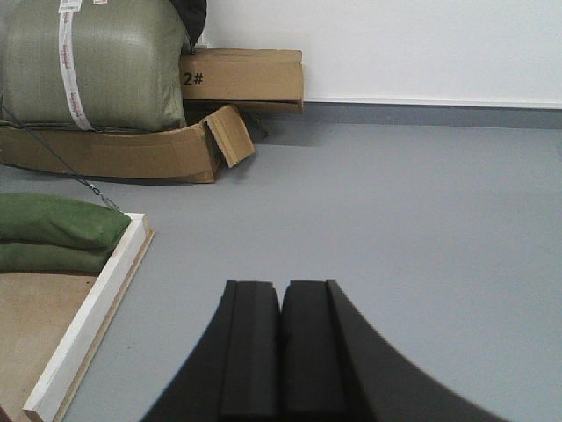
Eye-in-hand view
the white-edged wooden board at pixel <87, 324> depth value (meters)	1.1
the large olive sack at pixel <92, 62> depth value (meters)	1.5
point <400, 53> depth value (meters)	1.9
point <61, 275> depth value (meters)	1.3
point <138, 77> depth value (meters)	1.5
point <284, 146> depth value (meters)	2.0
